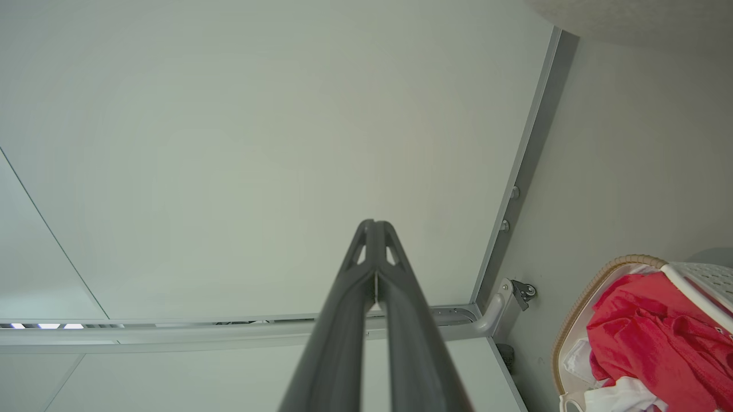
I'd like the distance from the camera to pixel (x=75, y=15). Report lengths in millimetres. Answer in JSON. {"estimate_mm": 456}
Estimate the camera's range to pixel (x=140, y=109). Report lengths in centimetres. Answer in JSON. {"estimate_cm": 54.4}
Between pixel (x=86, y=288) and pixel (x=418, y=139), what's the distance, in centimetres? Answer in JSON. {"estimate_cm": 97.7}
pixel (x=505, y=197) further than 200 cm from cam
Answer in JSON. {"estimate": false}
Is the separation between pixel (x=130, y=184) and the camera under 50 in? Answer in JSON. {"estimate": true}
